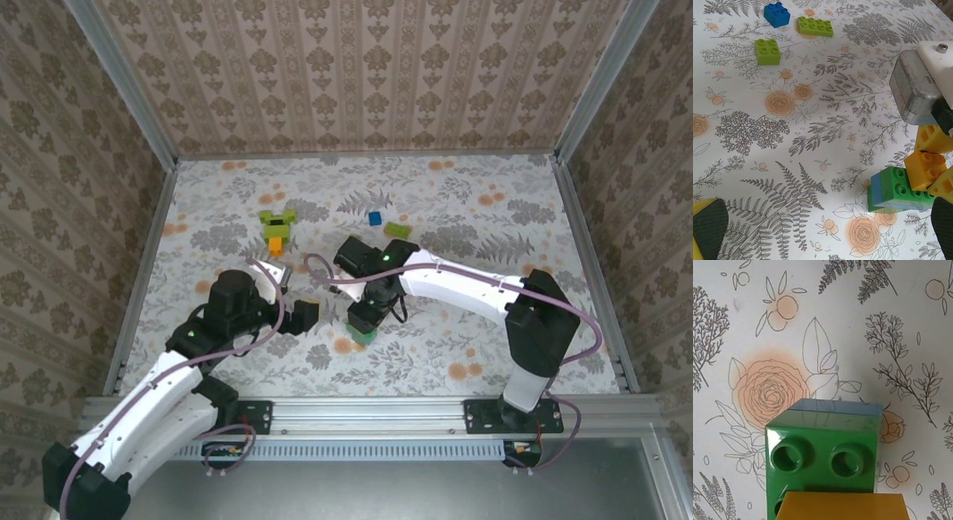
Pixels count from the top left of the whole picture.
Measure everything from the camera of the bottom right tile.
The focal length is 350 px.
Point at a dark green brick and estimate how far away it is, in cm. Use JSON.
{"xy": [824, 454], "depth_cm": 9.5}
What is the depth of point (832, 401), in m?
0.131
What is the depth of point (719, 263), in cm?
16.2
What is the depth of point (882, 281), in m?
0.153
